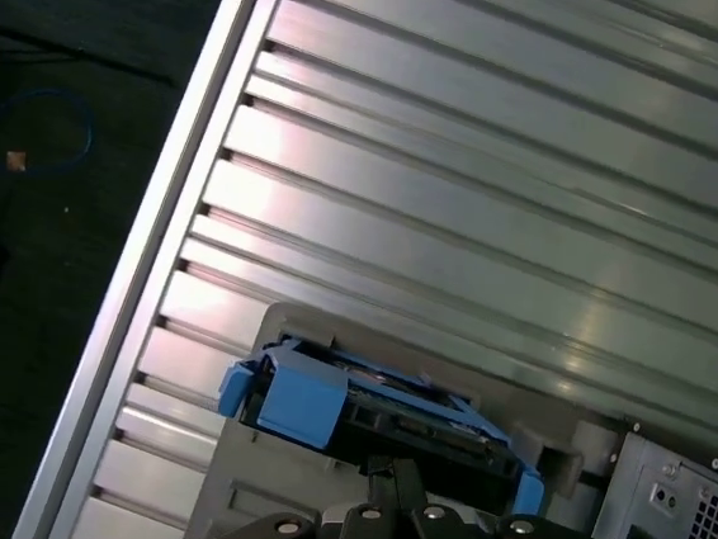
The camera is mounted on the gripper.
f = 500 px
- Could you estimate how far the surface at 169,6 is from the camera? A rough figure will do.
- 1171 mm
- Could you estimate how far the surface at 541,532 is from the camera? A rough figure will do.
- 102 mm
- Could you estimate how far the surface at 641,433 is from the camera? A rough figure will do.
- 307 mm
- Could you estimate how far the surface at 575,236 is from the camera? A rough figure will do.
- 338 mm
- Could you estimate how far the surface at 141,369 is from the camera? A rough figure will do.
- 328 mm
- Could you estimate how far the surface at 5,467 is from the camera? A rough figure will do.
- 1106 mm
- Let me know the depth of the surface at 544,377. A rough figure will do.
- 332 mm
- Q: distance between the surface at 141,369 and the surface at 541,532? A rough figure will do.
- 290 mm
